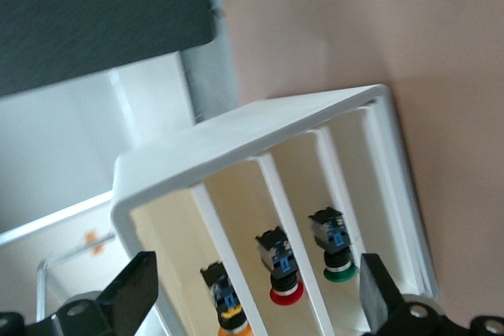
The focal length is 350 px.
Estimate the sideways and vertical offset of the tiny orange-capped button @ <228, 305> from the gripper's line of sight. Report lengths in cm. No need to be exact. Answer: 4 centimeters to the left and 11 centimeters down, roughly.
